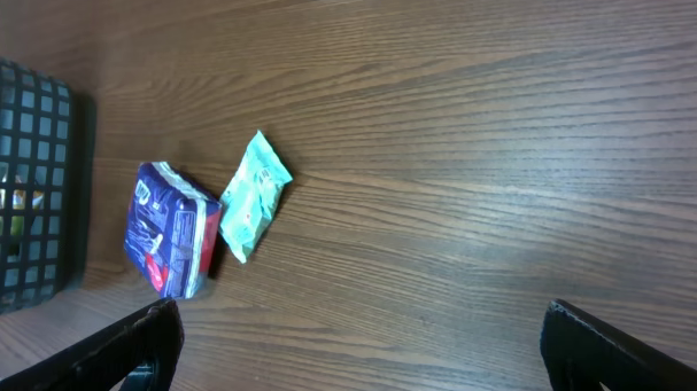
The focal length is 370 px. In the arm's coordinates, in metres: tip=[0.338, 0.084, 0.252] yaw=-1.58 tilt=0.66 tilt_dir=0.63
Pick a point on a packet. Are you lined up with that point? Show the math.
Packet: pixel (249, 200)
Spot straight below the gripper: (484, 245)
Offset right in the picture ≈ -0.250 m
Offset up in the picture ≈ 0.043 m
Picture right, in the arm's axes = (cos(yaw), sin(yaw)) = (cos(-1.58), sin(-1.58)) = (-0.009, -1.000)
Picture up, in the arm's axes = (-sin(yaw), cos(yaw)) = (1.000, -0.009)
Move = offset right * picture right + offset up * picture up = -0.250 * (-0.009, -1.000) + 0.043 * (1.000, -0.009) = (0.045, 0.250) m
Target = tip + move = (0.338, 0.084) + (0.045, 0.250) = (0.383, 0.334) m
Distance to move = sqrt(0.045^2 + 0.250^2) = 0.254 m
Lined up (within 0.02 m)? 0.254 >= 0.02, so no
